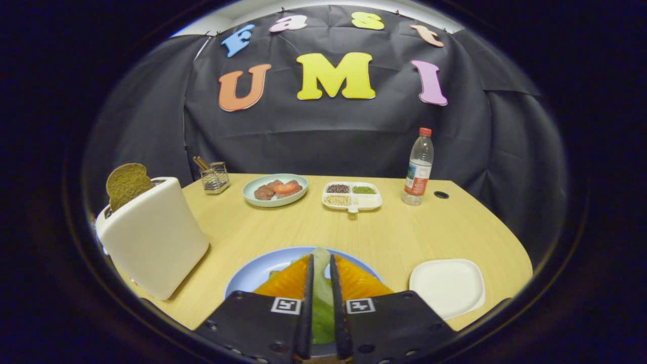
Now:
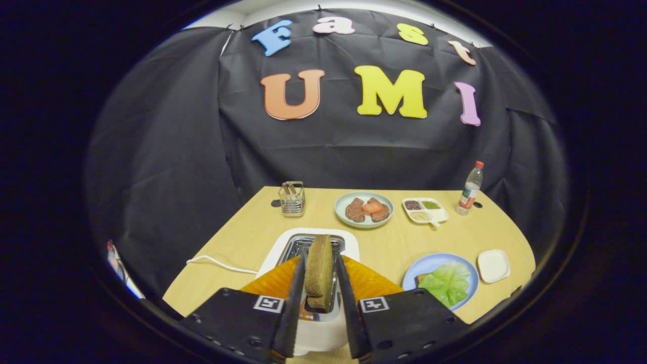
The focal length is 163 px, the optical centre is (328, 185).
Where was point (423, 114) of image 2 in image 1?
[371, 94]
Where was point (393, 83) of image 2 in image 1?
[335, 66]
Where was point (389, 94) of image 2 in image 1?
[330, 77]
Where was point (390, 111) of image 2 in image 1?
[331, 94]
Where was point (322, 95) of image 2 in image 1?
[266, 85]
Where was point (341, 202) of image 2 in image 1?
[257, 183]
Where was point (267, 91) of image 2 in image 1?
[222, 87]
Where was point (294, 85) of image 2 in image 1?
[244, 79]
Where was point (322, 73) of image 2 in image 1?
[269, 66]
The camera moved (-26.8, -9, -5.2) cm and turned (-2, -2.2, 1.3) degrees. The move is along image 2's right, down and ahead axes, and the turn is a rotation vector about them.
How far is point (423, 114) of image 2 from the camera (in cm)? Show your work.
Match in image 1: (371, 94)
Lens distortion: too large to triangulate
Depth by eye: about 63.1 cm
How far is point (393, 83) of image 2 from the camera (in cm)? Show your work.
Match in image 1: (335, 66)
Lens distortion: too large to triangulate
Depth by eye: about 58.1 cm
